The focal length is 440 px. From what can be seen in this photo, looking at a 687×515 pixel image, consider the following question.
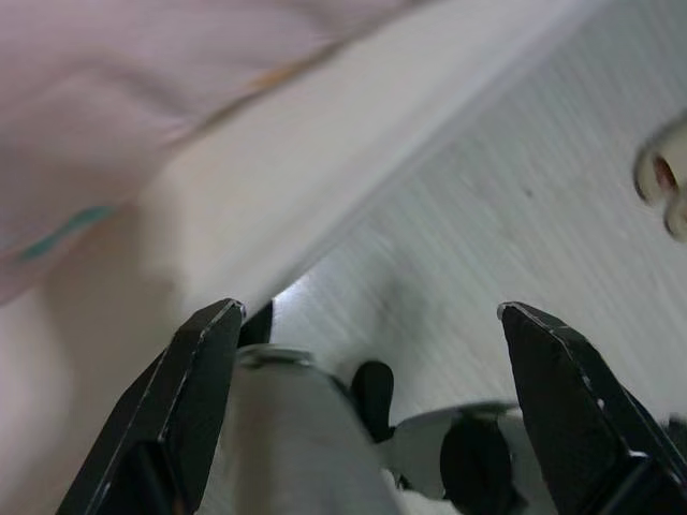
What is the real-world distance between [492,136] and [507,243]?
0.612ft

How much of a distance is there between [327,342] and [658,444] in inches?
24.73

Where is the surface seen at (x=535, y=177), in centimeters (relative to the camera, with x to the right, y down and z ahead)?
(34.2, -14.2, 78.3)

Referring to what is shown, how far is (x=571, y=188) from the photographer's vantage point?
811mm

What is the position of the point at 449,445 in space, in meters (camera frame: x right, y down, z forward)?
(0.086, 0.156, 0.358)

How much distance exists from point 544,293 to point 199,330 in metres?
0.80

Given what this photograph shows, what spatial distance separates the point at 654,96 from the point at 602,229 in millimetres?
310

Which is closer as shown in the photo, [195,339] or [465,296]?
[195,339]

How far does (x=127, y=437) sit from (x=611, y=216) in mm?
956

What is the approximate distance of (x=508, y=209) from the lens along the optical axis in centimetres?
76.2

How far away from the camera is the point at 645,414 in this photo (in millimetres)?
72

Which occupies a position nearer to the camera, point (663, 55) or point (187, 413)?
point (187, 413)

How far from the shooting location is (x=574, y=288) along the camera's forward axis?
799 millimetres

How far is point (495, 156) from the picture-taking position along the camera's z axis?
758 millimetres

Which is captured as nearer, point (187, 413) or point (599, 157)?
point (187, 413)

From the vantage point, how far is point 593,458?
0.235 ft

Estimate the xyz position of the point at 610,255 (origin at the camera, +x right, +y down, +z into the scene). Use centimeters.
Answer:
(51.2, -0.1, 83.6)

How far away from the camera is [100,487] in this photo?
59mm

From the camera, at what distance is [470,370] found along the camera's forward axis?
74.5 centimetres

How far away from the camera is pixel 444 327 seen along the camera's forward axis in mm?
735

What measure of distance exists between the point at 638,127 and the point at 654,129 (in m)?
0.04
